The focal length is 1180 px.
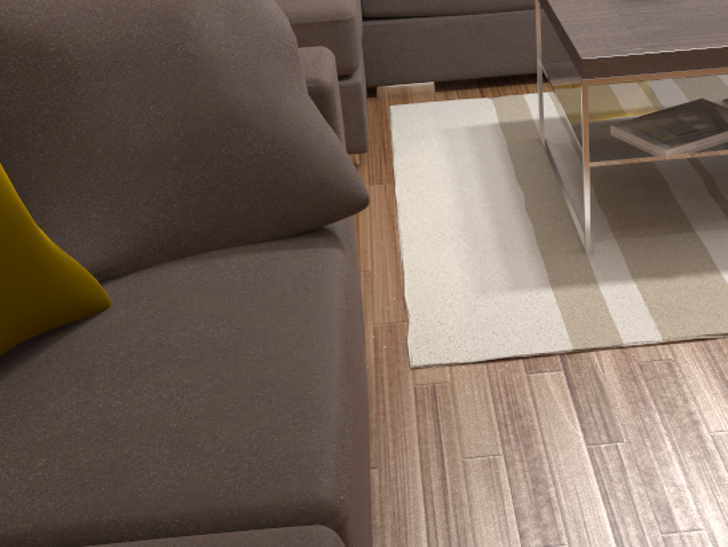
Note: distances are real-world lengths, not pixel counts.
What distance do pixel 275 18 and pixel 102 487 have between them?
1050mm

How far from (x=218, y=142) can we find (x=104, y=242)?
0.27m

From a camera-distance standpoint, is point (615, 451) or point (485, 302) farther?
point (485, 302)

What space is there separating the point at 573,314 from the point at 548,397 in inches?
13.7

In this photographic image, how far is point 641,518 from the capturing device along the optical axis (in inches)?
87.9

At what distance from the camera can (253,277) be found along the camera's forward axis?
6.65 feet

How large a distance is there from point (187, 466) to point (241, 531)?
0.50ft

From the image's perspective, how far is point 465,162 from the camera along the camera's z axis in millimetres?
3791

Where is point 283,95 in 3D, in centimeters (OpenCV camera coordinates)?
(-15, -33, 219)

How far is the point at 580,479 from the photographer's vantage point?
2.35 m

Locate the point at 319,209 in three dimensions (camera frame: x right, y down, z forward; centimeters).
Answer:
(-8, -12, 216)

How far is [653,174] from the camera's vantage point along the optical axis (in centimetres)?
358

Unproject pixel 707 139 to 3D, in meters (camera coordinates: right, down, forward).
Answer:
(0.92, -0.35, 3.08)

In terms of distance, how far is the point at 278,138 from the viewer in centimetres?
215

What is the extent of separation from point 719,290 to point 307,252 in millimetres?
1278

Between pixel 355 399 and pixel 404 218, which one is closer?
pixel 355 399

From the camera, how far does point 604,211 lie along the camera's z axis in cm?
337

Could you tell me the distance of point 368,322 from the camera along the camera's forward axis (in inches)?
117

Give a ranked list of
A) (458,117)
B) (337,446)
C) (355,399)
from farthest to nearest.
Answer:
(458,117) → (355,399) → (337,446)

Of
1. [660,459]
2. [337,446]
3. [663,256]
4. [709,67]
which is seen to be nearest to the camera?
[337,446]

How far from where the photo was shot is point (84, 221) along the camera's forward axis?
2003mm

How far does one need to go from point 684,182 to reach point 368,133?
3.79 ft

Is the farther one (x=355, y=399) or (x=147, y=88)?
(x=147, y=88)
